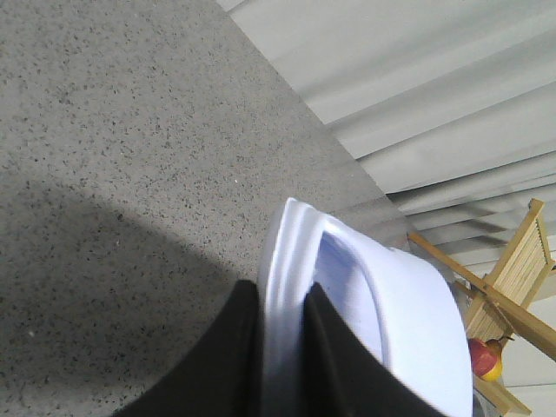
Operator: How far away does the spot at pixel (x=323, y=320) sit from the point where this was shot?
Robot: approximately 3.6 inches
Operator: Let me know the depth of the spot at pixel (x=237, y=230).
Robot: approximately 15.9 inches
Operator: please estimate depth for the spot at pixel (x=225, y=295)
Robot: approximately 14.2 inches
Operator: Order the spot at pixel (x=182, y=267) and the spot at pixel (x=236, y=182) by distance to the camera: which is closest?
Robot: the spot at pixel (x=182, y=267)
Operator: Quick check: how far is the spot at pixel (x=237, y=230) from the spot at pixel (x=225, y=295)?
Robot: approximately 2.6 inches
